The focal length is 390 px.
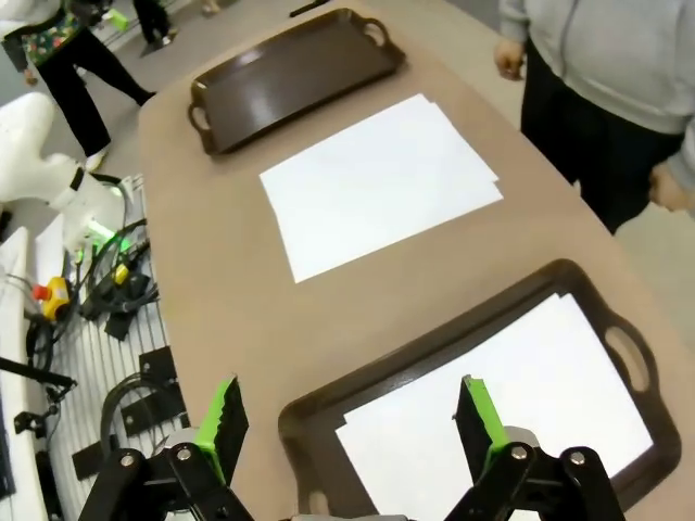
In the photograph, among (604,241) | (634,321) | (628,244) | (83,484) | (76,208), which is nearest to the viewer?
(634,321)

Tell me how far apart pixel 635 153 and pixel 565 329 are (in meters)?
0.328

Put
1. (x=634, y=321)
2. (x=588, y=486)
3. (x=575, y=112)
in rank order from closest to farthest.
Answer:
(x=588, y=486), (x=634, y=321), (x=575, y=112)

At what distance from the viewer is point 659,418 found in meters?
0.318

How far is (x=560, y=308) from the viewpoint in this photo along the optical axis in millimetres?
409

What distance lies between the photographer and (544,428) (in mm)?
362

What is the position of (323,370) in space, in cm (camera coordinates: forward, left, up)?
(45.1, 3.5, -11.6)

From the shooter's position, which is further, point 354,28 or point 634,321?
point 354,28

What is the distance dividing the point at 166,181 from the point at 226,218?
0.188 metres

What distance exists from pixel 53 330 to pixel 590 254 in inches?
41.29

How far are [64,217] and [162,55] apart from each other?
2771 mm

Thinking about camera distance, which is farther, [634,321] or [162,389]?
[162,389]

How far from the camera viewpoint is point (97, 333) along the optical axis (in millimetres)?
716

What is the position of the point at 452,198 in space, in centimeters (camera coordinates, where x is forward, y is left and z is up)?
(50.4, -13.2, 9.7)

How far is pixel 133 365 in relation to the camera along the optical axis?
2.146ft

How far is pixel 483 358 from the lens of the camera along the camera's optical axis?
0.409m

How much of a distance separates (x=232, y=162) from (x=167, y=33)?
323.8 cm

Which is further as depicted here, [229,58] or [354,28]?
[229,58]

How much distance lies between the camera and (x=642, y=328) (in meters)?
0.373

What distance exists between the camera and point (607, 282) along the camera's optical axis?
1.336 feet

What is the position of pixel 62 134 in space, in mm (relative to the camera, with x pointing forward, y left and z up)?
(2656, 2569, 1217)

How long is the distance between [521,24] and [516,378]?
22.72 inches

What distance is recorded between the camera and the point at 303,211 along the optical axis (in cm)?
55.2
